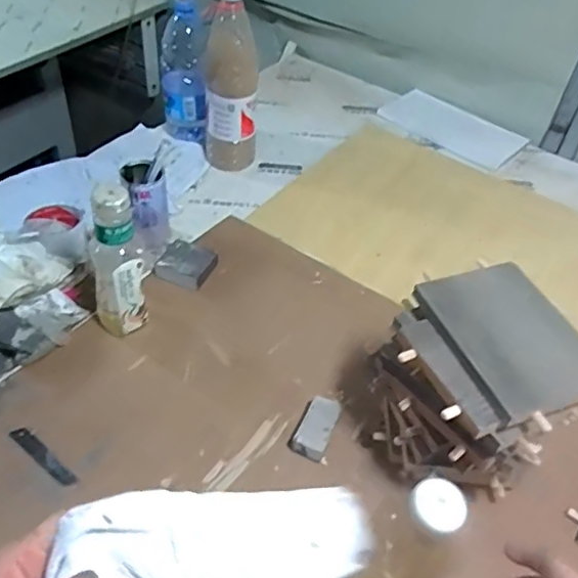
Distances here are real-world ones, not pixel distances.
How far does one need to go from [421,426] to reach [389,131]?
2.623ft

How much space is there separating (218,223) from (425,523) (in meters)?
0.651

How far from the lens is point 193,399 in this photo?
681 mm

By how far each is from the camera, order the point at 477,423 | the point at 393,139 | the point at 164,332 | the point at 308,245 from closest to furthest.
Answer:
the point at 477,423, the point at 164,332, the point at 308,245, the point at 393,139

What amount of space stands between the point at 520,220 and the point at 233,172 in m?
0.520

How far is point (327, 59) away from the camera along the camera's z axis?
1442 mm

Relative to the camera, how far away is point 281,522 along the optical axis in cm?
41.0

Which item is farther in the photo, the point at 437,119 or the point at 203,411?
the point at 437,119

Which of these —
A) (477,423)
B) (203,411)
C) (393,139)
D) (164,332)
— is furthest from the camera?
(393,139)

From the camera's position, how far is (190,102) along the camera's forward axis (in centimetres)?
107.3

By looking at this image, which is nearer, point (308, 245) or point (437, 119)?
point (308, 245)

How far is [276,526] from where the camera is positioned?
40.4 centimetres

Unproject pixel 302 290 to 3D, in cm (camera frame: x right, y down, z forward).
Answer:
(1.9, 0.2, 84.3)

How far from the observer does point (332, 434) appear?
677 mm

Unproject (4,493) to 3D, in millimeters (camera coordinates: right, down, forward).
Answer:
(-291, 209, 589)

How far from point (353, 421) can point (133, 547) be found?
15.58 inches

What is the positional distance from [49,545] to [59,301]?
1.623ft

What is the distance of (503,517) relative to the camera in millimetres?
621

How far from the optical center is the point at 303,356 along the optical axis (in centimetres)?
75.1

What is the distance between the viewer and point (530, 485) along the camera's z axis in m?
0.636

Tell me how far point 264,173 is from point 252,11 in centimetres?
60.5

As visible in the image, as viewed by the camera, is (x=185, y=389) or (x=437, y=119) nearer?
(x=185, y=389)

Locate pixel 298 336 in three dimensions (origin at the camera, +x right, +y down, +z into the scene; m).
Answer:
(0.012, 0.064, 0.777)
